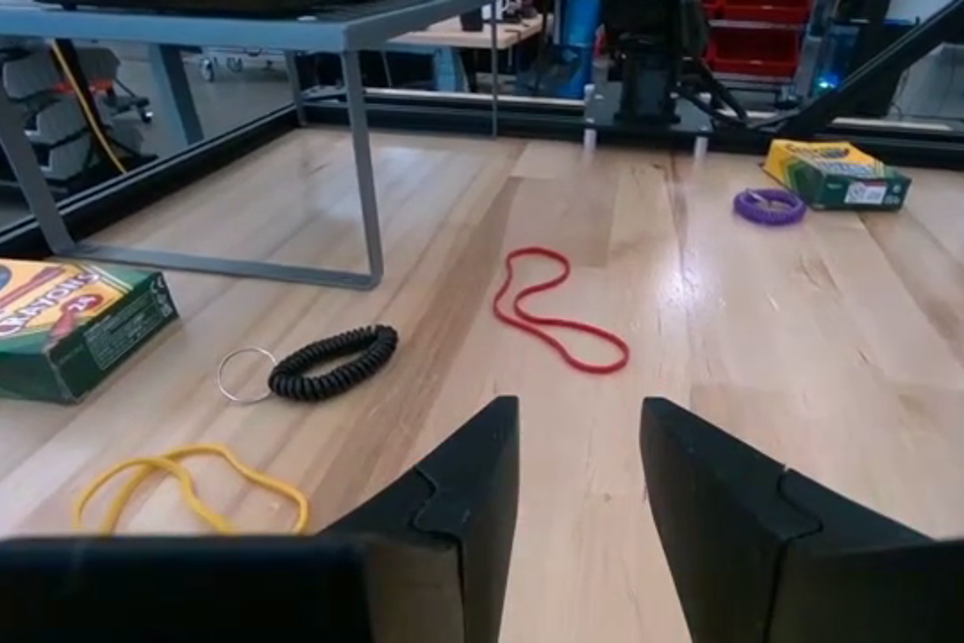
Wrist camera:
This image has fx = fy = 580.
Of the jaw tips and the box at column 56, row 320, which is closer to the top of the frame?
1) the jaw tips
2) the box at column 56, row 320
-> 2) the box at column 56, row 320
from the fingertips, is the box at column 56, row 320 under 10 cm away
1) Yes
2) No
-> 2) No
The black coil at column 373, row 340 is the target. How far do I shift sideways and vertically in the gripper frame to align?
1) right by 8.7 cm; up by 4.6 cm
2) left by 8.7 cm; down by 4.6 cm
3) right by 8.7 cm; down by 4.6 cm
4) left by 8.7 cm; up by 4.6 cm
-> 2) left by 8.7 cm; down by 4.6 cm
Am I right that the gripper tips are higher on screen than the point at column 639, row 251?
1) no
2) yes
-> 1) no
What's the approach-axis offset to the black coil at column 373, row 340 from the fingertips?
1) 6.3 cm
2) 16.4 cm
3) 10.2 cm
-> 2) 16.4 cm
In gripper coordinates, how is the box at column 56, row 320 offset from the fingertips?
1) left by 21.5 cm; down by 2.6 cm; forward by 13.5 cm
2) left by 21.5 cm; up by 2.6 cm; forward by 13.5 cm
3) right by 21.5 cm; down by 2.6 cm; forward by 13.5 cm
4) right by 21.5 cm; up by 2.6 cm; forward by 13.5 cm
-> 1) left by 21.5 cm; down by 2.6 cm; forward by 13.5 cm
